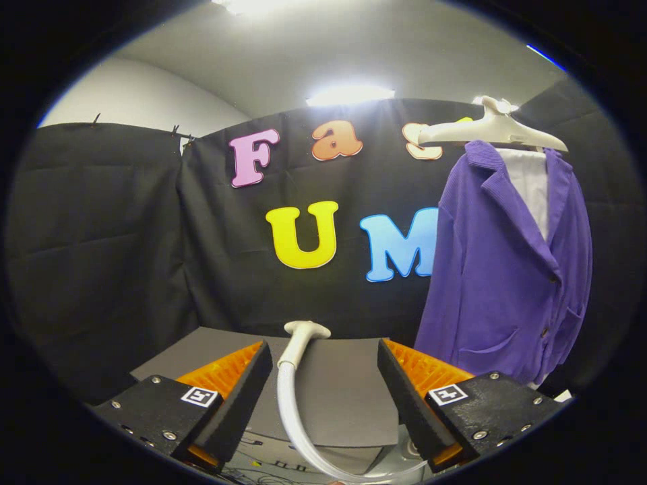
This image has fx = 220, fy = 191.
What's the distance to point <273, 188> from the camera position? approx. 36.5 inches
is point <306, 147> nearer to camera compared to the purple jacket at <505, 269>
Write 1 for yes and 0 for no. 0
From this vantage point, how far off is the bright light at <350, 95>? approx. 76.9 inches
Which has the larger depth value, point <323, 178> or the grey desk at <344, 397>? point <323, 178>
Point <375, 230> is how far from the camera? approx. 33.7 inches
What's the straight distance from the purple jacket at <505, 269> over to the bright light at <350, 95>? approx. 102.2 inches
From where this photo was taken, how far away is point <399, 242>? approx. 33.1 inches
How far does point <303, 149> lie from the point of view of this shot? approx. 35.7 inches
